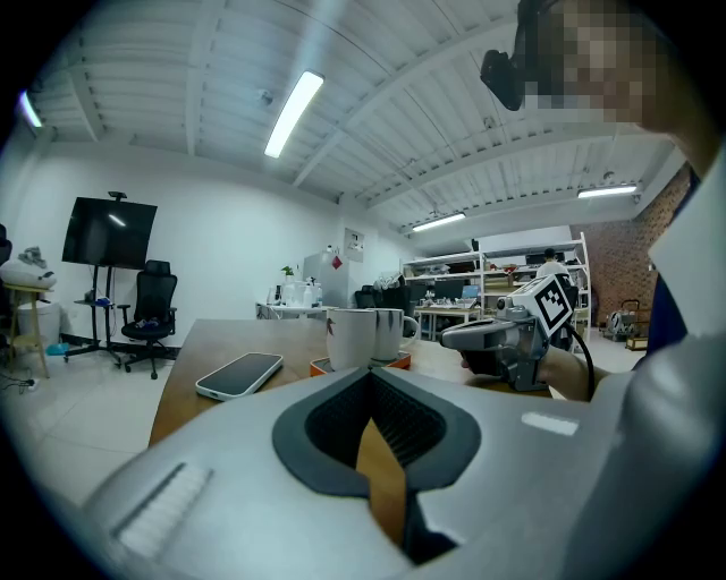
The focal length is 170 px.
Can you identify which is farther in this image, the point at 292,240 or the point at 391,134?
the point at 292,240

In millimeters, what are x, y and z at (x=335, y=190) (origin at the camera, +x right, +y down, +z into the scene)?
(-584, -1943, 3152)

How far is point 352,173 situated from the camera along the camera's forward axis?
264.7 centimetres

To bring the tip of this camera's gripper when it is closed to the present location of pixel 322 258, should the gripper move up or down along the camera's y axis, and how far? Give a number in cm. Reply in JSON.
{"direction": "up", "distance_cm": 43.8}

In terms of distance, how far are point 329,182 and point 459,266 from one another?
4.11 meters

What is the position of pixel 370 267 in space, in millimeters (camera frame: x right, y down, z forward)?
(126, -403, 3528)

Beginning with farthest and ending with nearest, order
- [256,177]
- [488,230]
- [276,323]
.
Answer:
1. [488,230]
2. [256,177]
3. [276,323]

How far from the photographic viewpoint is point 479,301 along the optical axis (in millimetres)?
3078

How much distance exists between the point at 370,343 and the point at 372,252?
3.46 meters

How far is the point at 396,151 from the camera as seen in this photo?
205.7cm

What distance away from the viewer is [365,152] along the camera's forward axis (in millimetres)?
2139

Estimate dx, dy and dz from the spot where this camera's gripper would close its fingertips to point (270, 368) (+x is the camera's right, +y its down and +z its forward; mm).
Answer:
(-154, 74, 122)

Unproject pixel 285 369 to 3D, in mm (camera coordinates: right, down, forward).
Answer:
(-136, 143, 263)

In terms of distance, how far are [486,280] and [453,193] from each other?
182.8 cm

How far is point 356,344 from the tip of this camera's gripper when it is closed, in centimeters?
12.3

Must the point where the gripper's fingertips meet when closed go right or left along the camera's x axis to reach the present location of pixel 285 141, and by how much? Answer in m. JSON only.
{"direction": "left", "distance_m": 0.877}

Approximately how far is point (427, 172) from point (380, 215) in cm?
161.2

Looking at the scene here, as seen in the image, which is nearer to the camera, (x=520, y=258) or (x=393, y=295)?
(x=393, y=295)

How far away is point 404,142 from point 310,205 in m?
1.84

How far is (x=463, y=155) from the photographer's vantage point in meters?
1.92

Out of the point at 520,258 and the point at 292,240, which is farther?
the point at 520,258

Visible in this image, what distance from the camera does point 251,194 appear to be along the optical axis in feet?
7.01

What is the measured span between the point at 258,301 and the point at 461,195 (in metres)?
4.01

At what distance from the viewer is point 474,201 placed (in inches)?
116.65

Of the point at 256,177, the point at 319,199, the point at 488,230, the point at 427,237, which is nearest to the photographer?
the point at 256,177

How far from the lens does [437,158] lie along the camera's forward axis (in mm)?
2071

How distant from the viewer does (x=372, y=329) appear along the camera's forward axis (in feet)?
0.79
